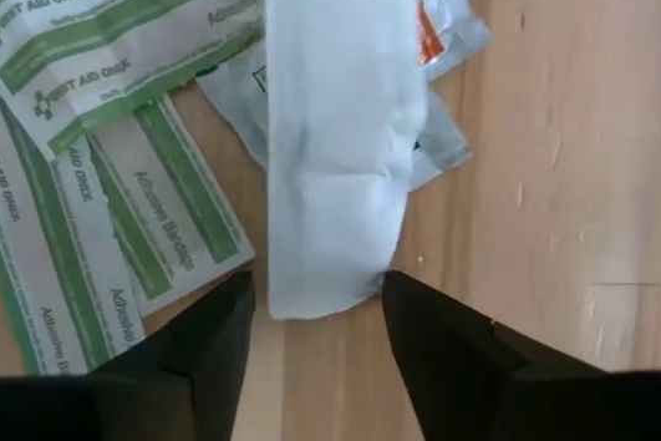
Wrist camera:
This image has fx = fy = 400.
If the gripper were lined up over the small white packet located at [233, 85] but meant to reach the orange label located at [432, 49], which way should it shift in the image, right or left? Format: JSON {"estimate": "right"}
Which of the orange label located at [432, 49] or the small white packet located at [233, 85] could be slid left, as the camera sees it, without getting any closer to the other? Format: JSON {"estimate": "the small white packet"}
